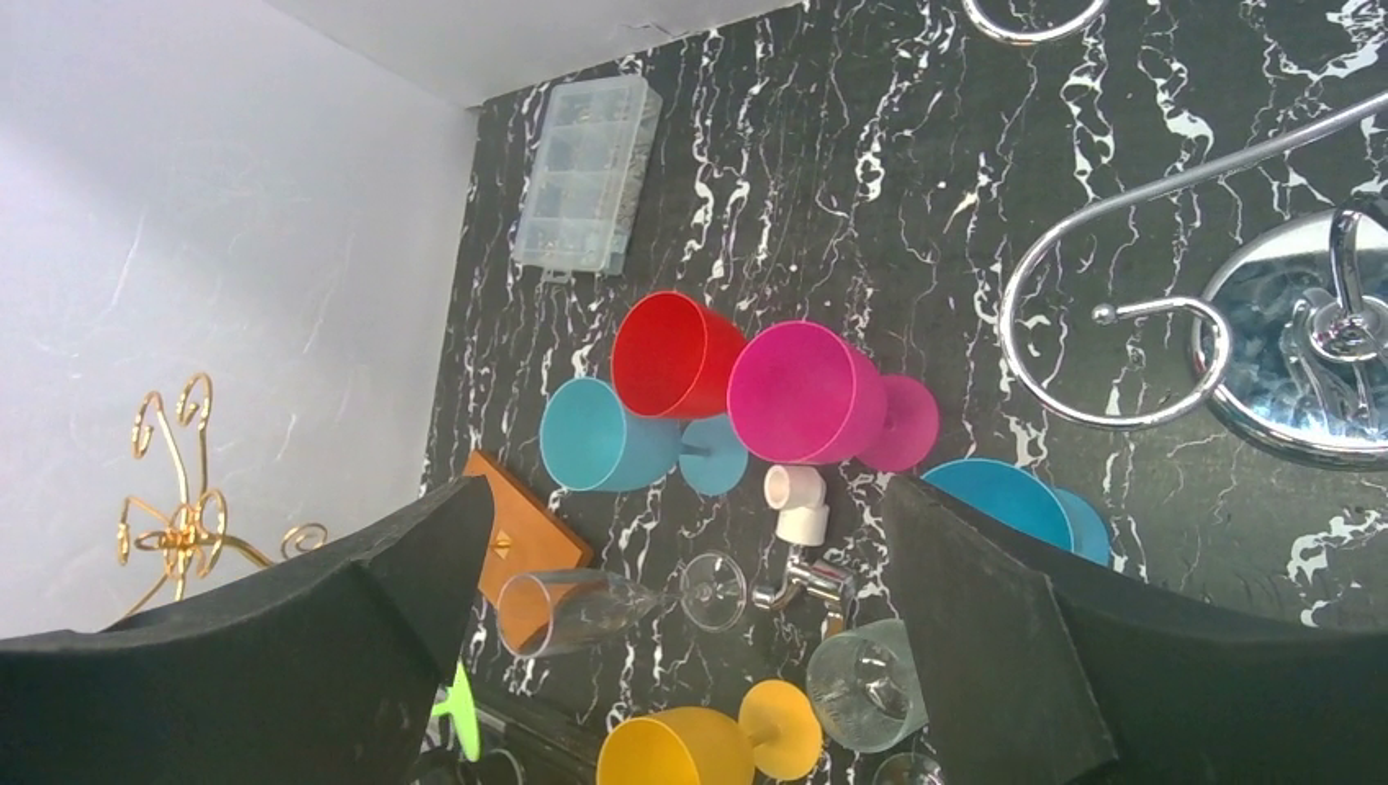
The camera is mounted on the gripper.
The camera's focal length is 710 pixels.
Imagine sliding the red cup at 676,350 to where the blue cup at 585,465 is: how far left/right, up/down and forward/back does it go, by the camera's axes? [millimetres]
left 70 mm / down 85 mm / forward 17 mm
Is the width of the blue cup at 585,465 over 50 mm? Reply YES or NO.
YES
